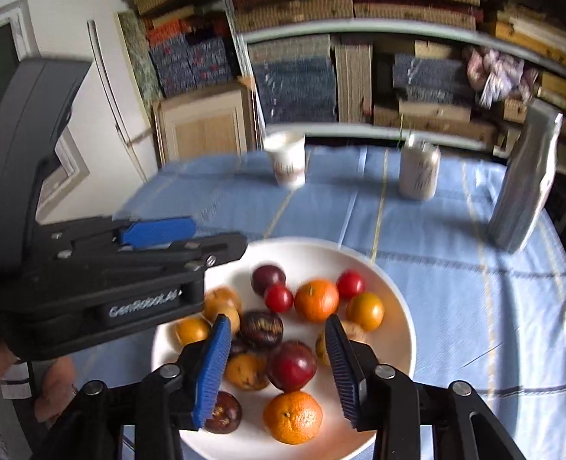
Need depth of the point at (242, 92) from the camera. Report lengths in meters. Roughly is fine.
Approximately 1.16m.

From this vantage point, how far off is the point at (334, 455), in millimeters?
Looks like 145mm.

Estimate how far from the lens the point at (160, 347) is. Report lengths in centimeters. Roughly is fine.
Approximately 24cm.

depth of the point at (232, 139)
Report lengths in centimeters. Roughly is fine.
Maybe 128cm.

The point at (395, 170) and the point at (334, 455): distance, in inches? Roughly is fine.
Close to 18in.

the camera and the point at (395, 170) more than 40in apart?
no

